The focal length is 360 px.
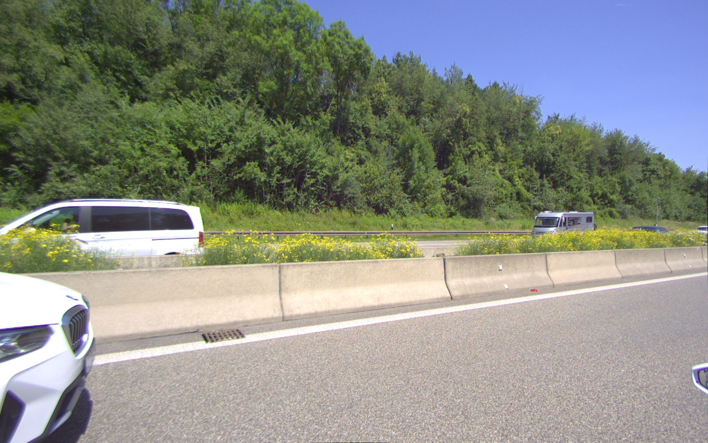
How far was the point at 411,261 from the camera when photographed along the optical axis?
712 cm

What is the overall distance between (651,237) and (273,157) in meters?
26.5

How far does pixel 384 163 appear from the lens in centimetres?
4031

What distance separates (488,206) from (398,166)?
12.5m

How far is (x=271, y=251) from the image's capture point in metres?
6.87

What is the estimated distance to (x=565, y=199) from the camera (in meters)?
56.5

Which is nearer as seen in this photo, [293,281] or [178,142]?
[293,281]

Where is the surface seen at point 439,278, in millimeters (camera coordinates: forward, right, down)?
(7398, 1688, 1071)

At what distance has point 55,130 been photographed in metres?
24.4

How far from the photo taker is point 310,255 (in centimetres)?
680

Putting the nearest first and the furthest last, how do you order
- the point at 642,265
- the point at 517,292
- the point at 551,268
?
the point at 517,292
the point at 551,268
the point at 642,265

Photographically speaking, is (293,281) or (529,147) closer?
(293,281)

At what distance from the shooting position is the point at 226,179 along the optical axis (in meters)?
31.9

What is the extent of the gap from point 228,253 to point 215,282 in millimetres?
788

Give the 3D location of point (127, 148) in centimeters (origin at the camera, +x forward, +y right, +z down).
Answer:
(2621, -1657, -527)

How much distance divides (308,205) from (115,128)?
17023 mm

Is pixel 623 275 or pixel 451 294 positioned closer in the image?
pixel 451 294

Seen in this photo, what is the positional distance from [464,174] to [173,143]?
32.9 meters

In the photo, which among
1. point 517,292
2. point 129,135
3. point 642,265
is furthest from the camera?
point 129,135

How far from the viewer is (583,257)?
1026cm

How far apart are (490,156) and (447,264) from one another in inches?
2266

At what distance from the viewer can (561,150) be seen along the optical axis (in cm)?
6772

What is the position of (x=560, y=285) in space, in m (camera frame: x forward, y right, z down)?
(8.95, 5.02, 1.45)
